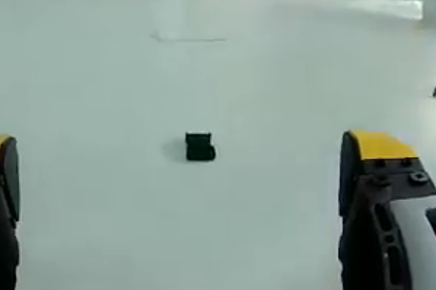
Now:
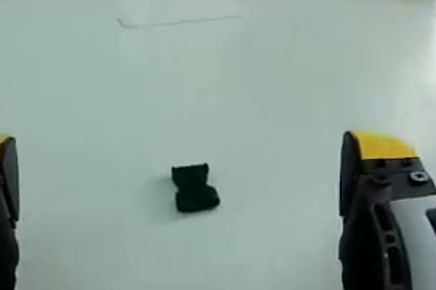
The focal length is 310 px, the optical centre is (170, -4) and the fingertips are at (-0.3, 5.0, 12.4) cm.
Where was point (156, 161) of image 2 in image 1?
[169, 157]
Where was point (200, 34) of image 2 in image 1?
[222, 49]
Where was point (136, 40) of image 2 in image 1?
[163, 55]
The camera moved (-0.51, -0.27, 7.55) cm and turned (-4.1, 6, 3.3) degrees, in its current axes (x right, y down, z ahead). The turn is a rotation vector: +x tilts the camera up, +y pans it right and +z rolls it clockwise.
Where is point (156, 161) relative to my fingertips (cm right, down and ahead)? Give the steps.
Match in image 1: (169, 157)
Lens distortion: too large to triangulate
Depth ≈ 15.3 cm
Right of the camera ≈ -0.7 cm
Down from the camera ≈ 9.0 cm
Offset = (right, down, depth) - fingertips = (-0.7, 9.0, 15.3) - (-0.3, 5.0, 12.4) = (-0.4, 4.0, 2.9) cm
Between the fingers? no
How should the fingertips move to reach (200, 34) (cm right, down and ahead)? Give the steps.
Match in image 1: (222, 49)
Lens distortion: too large to triangulate
Depth ≈ 36.3 cm
Right of the camera = (x - centre x) · depth / focal length = (200 - 170) · 36.3 / 310 = 3.5 cm
Down from the camera = (y - centre y) · depth / focal length = (34 - (-4)) · 36.3 / 310 = 4.4 cm
Offset = (right, down, depth) - fingertips = (3.5, 4.4, 36.3) - (-0.3, 5.0, 12.4) = (3.8, -0.6, 23.9) cm
Between the fingers? no
